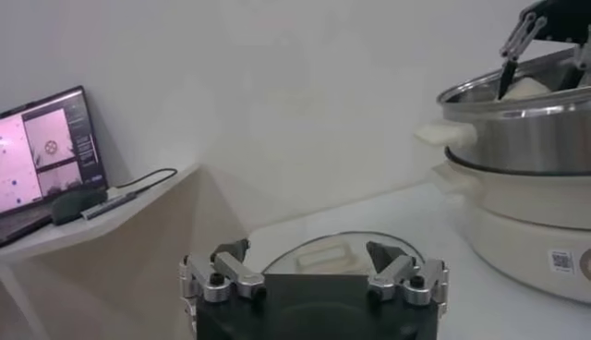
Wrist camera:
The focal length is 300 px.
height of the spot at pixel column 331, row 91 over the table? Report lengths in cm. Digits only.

25.5

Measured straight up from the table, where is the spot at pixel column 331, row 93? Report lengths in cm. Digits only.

25.0

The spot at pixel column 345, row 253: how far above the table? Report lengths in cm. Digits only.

5.0

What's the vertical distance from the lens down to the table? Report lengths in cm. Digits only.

29.4

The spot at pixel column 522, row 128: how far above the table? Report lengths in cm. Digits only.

19.4

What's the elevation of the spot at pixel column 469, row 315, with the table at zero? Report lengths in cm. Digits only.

0.0

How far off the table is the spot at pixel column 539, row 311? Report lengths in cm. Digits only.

0.0

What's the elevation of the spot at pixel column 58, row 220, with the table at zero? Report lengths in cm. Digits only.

20.8

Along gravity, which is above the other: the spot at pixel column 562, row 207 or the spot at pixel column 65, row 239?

spot at pixel column 65, row 239

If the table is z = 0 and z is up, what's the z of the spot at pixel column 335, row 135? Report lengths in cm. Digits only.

15.9

